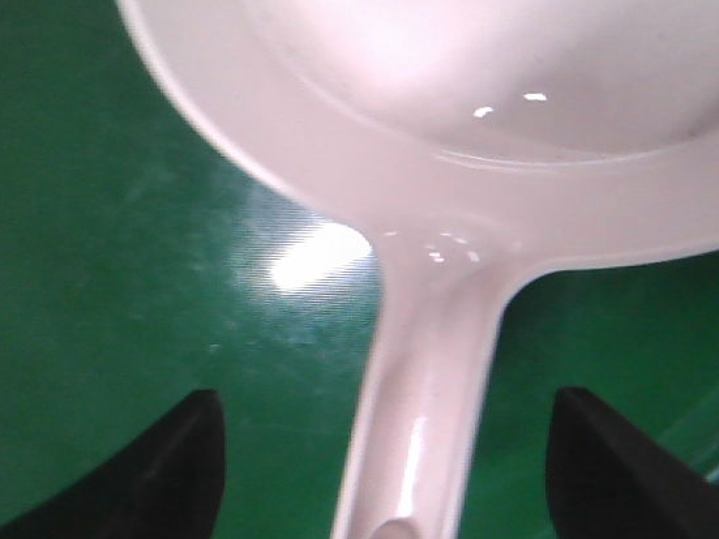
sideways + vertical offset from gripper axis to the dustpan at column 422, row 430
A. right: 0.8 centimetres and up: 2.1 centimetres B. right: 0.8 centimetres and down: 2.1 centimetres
B. right: 0.8 centimetres and down: 2.1 centimetres
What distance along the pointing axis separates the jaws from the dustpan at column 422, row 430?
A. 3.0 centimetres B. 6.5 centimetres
A. 3.0 centimetres
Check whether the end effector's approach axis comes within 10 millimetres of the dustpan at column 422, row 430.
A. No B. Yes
A. No
